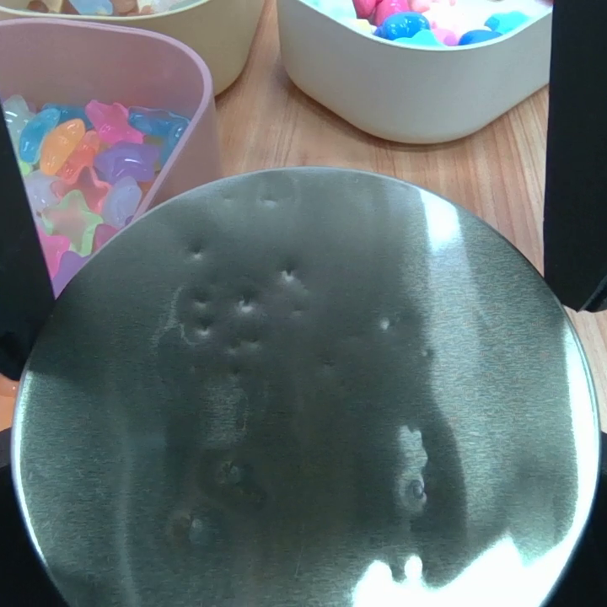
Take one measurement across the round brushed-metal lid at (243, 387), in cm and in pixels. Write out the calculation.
Physical size: about 7.7 cm
Edge pixels: (20, 387), (593, 387)
Apparent size = 593 - 20 = 573 px
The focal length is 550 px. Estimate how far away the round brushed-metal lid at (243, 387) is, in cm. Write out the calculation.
Distance from the camera = focal length * physical size / apparent size = 550 * 7.7 / 573 = 7.4 cm
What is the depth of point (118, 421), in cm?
7.1
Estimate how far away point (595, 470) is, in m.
0.066
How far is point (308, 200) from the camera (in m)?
0.083
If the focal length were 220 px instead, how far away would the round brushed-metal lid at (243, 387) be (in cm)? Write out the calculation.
Distance from the camera = focal length * physical size / apparent size = 220 * 7.7 / 573 = 3.0 cm
